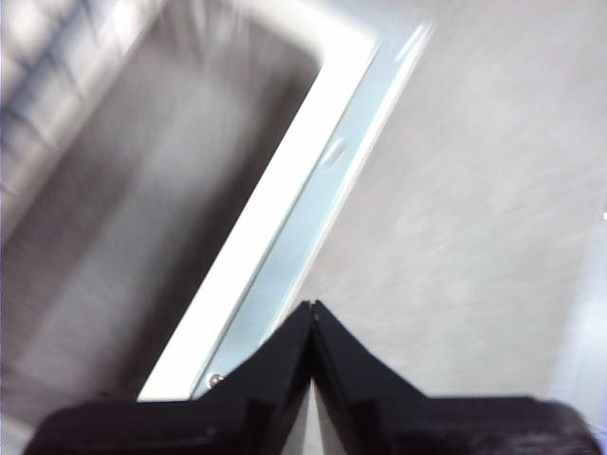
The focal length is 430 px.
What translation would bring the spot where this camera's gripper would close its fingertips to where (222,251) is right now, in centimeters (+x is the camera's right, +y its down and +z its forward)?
(-4.8, -1.7, 10.5)

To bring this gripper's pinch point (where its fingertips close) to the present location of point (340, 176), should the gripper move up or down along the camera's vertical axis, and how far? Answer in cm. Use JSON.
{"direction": "up", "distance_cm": 5.9}

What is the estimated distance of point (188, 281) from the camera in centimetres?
25.9

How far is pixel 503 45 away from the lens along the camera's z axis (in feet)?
1.111

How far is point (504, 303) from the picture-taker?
0.299 metres

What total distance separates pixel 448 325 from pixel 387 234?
0.073 metres

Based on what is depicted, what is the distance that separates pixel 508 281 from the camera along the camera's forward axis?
30.3cm

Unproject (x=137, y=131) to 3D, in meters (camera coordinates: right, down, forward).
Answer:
(-0.108, -0.061, 0.271)

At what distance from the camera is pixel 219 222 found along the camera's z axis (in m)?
0.270

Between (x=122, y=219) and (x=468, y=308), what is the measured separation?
0.755 ft

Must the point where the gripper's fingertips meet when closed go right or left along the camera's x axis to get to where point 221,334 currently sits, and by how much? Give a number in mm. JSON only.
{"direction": "left", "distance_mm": 46}

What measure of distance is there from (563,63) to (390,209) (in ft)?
0.646

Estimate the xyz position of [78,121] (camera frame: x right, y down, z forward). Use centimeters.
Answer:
(-14.0, -6.4, 26.0)

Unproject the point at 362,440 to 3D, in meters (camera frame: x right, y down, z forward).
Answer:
(0.008, 0.031, 0.063)

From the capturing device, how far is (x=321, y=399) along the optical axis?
107mm

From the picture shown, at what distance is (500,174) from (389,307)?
0.131 meters

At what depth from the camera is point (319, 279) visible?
0.913 ft

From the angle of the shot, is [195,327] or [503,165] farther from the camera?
[503,165]

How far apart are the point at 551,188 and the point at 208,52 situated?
0.869ft

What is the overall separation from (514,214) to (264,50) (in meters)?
0.212

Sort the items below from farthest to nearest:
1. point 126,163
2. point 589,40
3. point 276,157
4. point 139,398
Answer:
point 589,40 > point 126,163 > point 276,157 > point 139,398

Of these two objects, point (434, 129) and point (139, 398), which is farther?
point (434, 129)

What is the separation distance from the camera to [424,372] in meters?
0.280

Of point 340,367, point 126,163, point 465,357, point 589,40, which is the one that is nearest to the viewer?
point 340,367

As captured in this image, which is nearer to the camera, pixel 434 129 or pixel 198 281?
pixel 198 281

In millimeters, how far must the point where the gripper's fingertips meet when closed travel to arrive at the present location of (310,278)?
154

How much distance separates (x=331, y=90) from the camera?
0.255 m
